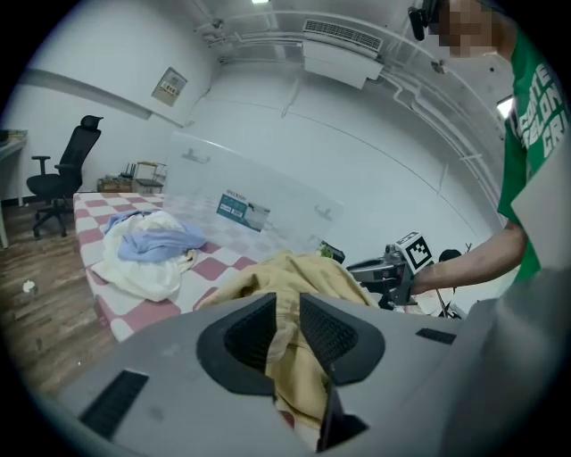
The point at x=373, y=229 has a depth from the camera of 164.3 cm.
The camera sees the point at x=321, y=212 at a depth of 40.4 cm.
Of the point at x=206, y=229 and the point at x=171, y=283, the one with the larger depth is the point at x=206, y=229.
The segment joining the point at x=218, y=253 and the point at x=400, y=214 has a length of 213.3 cm.
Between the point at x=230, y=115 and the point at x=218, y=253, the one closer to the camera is the point at x=218, y=253.
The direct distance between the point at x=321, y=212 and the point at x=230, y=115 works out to 240.7 cm.
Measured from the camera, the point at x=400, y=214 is 154.9 cm away.
